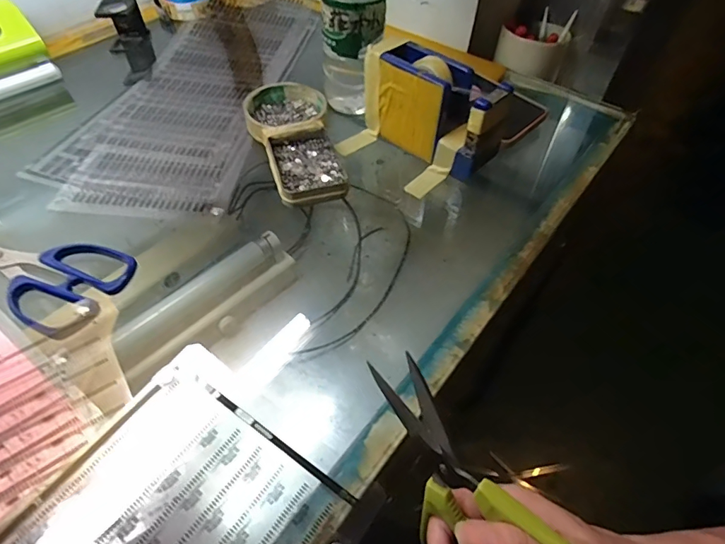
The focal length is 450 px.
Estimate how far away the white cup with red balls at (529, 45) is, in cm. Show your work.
Edge pixels: (547, 6), (530, 77)
Physical size ≈ 9.2 cm
Size in pixels = √((547 - 530)² + (77 - 6)²) = 73 px
Distance = focal length · physical size / size in pixels = 450 · 9.2 / 73 = 56.7 cm
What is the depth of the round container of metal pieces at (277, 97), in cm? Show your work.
Edge pixels: (246, 126), (323, 95)
Physical size ≈ 8.6 cm
Size in pixels = √((323 - 246)² + (126 - 95)²) = 83 px
Distance = focal length · physical size / size in pixels = 450 · 8.6 / 83 = 46.6 cm
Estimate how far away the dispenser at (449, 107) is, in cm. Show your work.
Edge pixels: (379, 56), (507, 111)
Physical size ≈ 13.0 cm
Size in pixels = √((507 - 379)² + (111 - 56)²) = 139 px
Distance = focal length · physical size / size in pixels = 450 · 13.0 / 139 = 42.1 cm
